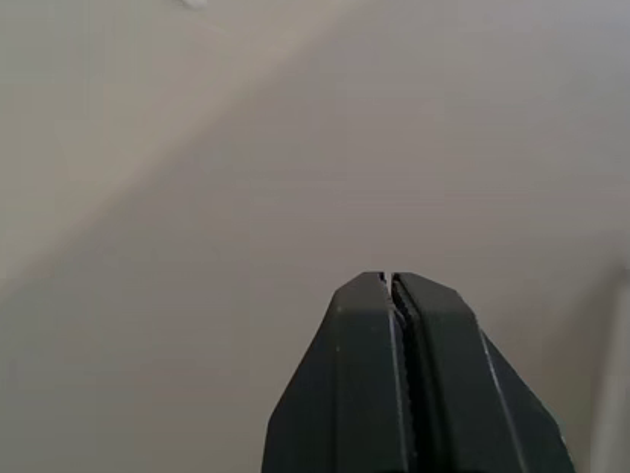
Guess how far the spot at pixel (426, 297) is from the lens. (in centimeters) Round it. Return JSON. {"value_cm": 8}
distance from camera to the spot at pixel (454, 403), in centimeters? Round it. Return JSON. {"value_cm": 6}
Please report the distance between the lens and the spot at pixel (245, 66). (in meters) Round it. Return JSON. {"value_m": 0.26}
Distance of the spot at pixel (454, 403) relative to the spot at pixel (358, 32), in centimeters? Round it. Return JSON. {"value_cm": 26}
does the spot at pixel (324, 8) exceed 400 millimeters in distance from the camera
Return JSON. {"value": false}
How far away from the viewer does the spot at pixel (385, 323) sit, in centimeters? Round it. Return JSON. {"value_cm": 7}
